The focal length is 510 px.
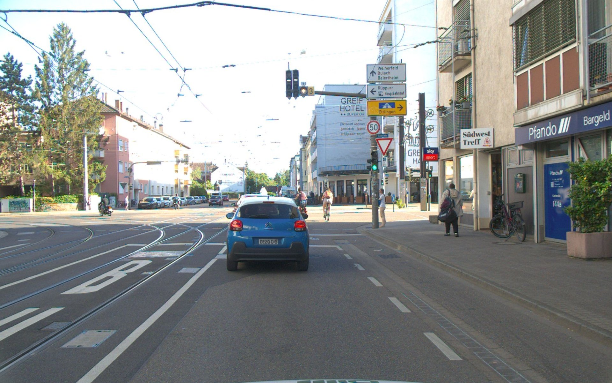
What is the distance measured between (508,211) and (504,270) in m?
5.87

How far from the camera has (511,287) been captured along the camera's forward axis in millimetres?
7762

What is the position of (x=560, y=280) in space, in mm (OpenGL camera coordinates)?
(3877, -1360, -7992)

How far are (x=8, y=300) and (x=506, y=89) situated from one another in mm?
13592

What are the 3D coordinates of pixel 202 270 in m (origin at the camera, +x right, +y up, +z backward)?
(-2.23, -1.60, -10.57)

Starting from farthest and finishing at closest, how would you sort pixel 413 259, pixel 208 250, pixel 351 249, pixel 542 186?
pixel 351 249 → pixel 208 250 → pixel 542 186 → pixel 413 259

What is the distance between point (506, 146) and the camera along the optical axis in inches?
615

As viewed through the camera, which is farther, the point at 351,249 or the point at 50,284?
the point at 351,249

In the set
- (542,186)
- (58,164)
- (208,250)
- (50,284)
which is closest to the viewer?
(50,284)

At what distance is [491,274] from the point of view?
8977 millimetres

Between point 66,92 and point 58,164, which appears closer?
point 66,92

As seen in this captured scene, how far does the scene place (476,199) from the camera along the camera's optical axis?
17.5 metres

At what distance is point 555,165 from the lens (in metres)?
12.8

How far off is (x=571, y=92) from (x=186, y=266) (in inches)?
352

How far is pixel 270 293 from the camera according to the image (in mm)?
8130

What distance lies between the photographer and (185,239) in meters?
17.6

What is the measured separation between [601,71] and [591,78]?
30 cm

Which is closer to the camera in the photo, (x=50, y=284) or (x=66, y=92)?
(x=50, y=284)

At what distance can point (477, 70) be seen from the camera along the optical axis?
17.6m

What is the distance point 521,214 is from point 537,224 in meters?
0.49

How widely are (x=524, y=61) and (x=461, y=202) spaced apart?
4.68 meters

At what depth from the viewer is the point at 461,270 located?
9759 mm

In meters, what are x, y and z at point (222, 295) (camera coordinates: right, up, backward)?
(-1.36, -1.58, -7.95)
